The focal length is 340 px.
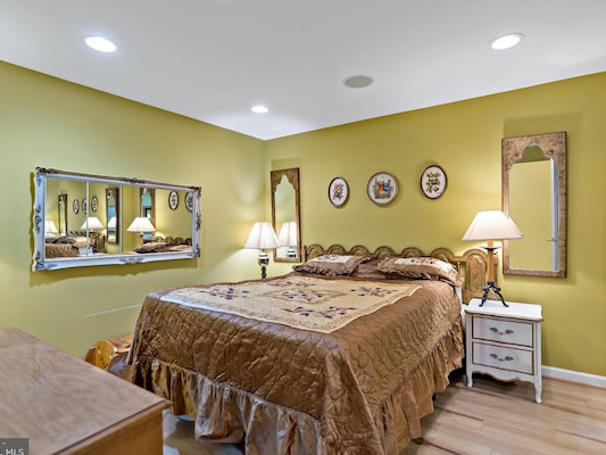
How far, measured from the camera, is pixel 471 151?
123 inches

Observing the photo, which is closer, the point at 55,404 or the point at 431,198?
the point at 55,404

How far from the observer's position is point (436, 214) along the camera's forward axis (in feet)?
11.0

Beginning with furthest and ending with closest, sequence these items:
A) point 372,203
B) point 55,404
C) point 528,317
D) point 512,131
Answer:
point 372,203
point 512,131
point 528,317
point 55,404

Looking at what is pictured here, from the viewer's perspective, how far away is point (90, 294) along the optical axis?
2934mm

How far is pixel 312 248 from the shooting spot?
4164mm

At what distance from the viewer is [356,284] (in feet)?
9.41

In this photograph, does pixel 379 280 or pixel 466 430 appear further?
pixel 379 280

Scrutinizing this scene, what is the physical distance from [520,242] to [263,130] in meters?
3.02

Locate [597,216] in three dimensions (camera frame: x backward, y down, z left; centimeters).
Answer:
(-262, -9, -233)

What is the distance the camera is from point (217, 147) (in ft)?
13.2

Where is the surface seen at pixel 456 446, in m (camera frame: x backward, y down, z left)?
(-1.96, 1.26, -0.89)

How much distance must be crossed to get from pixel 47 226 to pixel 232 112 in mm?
1915

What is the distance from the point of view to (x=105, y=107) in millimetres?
3031

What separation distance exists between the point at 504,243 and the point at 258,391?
8.09ft

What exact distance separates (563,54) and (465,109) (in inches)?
35.4

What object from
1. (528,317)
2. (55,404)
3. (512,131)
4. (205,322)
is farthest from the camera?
(512,131)

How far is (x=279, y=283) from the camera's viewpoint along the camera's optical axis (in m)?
2.94

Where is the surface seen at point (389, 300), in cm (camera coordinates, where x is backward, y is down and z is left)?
(-221, 48, -57)

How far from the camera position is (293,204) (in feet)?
14.5

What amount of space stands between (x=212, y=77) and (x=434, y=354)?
105 inches

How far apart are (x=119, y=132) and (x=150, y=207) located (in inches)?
28.8
